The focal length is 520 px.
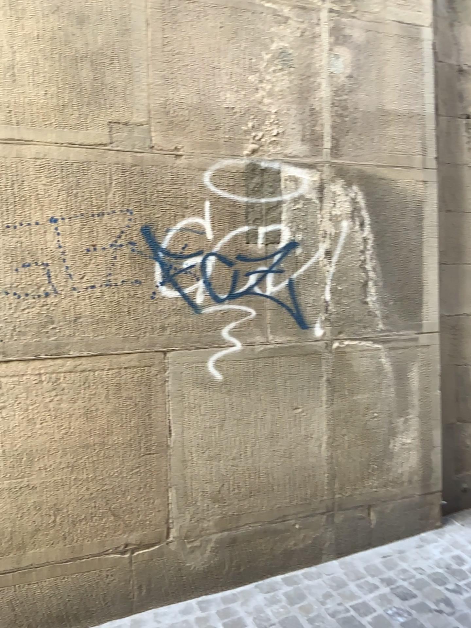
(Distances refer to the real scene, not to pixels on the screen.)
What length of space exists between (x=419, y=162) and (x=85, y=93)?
68.4 inches

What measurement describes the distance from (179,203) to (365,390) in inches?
53.7

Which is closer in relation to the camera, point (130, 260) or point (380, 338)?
point (130, 260)

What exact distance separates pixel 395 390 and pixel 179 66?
195 cm

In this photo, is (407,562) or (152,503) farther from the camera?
(407,562)

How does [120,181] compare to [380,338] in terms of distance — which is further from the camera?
[380,338]

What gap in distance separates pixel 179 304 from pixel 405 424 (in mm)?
1426

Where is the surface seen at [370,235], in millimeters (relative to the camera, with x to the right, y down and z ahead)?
(698, -400, 2732)

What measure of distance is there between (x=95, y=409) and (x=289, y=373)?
946mm

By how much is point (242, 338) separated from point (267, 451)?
58 cm

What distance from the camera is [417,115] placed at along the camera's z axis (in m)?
2.80

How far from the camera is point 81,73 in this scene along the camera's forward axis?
7.29 feet

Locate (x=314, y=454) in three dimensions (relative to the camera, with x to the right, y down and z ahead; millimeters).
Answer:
(398, 728, 2693)

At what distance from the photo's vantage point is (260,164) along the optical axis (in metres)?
2.51

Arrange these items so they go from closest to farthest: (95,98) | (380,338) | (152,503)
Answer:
(95,98) → (152,503) → (380,338)

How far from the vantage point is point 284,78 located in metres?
2.54

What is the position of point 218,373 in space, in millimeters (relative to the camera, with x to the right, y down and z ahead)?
(-86, 289, 2492)

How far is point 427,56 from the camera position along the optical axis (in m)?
2.81

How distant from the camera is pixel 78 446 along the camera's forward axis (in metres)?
2.29

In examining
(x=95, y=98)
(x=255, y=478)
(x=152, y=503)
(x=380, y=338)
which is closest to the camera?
(x=95, y=98)

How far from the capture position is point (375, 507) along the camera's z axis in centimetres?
283

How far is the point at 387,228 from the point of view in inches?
109

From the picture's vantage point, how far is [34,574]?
2266 mm
